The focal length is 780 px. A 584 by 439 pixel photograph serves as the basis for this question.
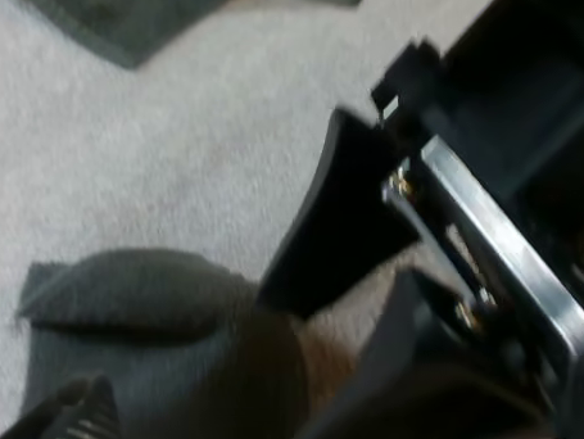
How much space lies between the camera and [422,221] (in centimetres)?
17.7

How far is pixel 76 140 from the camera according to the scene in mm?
474

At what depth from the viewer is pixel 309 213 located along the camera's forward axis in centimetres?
24.0

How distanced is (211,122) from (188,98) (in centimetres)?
2.4

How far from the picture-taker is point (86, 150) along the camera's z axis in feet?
1.544

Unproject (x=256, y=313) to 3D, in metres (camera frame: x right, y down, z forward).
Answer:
(-0.018, 0.048, 0.393)

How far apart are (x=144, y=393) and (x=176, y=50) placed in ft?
0.798

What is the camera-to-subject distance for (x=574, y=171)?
0.165m

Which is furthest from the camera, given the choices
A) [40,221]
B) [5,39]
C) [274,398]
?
[5,39]

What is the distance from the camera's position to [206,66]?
51.6 centimetres

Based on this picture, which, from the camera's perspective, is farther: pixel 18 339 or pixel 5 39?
pixel 5 39

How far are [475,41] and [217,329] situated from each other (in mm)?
242

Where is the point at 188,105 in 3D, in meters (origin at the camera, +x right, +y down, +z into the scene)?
(-0.066, -0.072, 0.497)

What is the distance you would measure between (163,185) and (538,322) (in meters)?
0.332

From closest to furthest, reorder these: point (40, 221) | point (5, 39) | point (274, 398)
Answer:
point (274, 398), point (40, 221), point (5, 39)

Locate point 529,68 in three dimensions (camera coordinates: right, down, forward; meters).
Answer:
(0.051, -0.033, 0.169)

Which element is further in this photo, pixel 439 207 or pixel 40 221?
pixel 40 221

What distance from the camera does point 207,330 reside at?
15.23 inches

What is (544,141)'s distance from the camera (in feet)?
0.534

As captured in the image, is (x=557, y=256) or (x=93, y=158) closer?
(x=557, y=256)

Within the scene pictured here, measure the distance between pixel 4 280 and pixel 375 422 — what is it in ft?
0.951

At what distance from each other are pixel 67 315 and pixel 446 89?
272mm

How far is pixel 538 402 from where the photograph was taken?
16.6 cm
